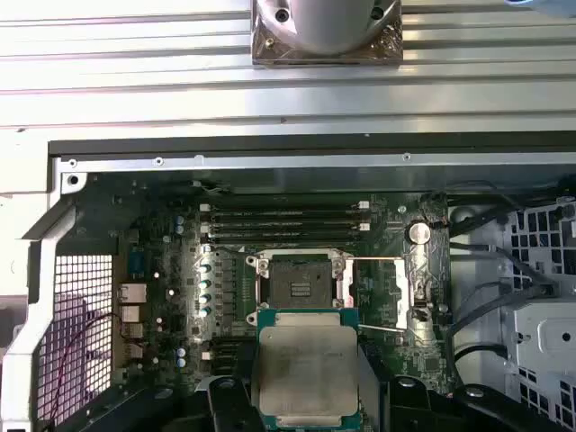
**Question:** Depth estimate for the point at (76, 112), please.
(A) 0.38 m
(B) 0.78 m
**Answer:** (A) 0.38 m

**Question:** From where the camera sits, does the point at (243, 292) lie nearer than the point at (113, 229)?
(A) Yes
(B) No
**Answer:** (B) No

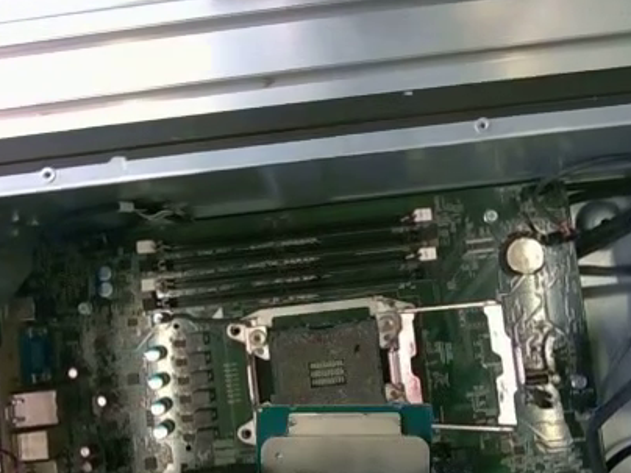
**Question:** Depth estimate for the cpu cover located at (466, 361), please.
(A) 0.24 m
(B) 0.33 m
**Answer:** (B) 0.33 m

**Question:** From where the camera sits, does the point at (369, 97) lie nearer than the point at (580, 401)?
(A) No
(B) Yes
**Answer:** (B) Yes

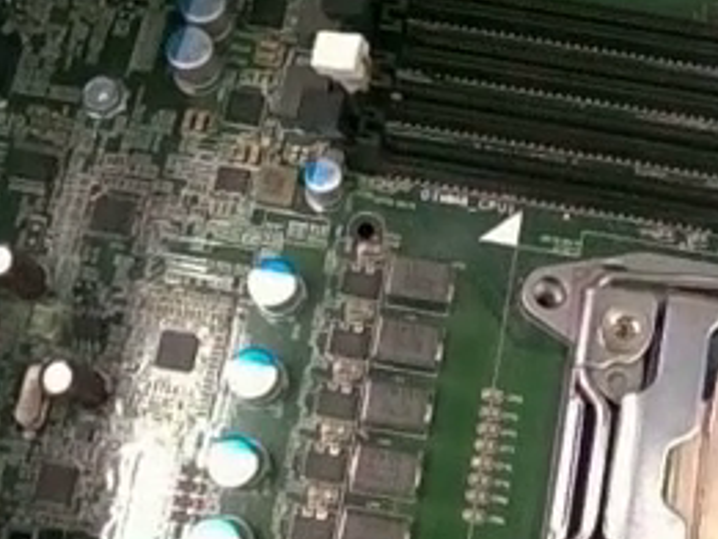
**Question:** Depth estimate for the point at (158, 81), please.
(A) 0.20 m
(B) 0.32 m
**Answer:** (A) 0.20 m

